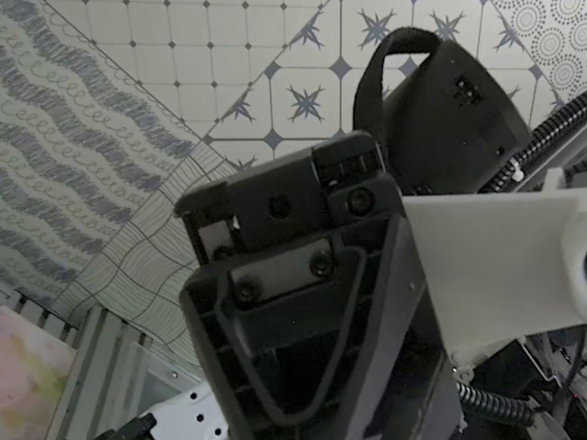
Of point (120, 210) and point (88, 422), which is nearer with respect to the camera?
point (88, 422)

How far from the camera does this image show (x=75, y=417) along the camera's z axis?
656 millimetres

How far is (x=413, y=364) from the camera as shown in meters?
0.168

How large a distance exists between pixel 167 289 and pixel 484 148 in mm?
619

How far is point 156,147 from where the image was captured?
27.95 inches

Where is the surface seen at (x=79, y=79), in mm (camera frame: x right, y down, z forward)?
(-228, -143, 672)

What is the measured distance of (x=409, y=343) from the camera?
0.573 feet

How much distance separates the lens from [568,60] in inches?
27.08

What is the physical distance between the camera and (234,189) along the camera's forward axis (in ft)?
0.574

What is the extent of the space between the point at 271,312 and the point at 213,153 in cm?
57.4

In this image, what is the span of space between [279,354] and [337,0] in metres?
0.547

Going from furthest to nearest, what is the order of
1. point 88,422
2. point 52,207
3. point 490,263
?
point 52,207
point 88,422
point 490,263

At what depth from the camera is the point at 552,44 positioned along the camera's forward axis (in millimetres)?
677

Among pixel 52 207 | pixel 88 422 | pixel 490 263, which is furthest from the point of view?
pixel 52 207

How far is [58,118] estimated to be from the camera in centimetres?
69.2

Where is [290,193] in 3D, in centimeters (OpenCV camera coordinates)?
(0.0, -0.7, 17.3)

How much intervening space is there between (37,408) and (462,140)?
551 mm

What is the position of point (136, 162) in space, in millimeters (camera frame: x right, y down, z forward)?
(-180, -64, 719)

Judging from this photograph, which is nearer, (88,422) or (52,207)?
(88,422)

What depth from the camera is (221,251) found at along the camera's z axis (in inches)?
7.12

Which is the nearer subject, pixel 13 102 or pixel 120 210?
pixel 13 102

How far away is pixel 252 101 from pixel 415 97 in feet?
1.507

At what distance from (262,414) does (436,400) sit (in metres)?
0.062
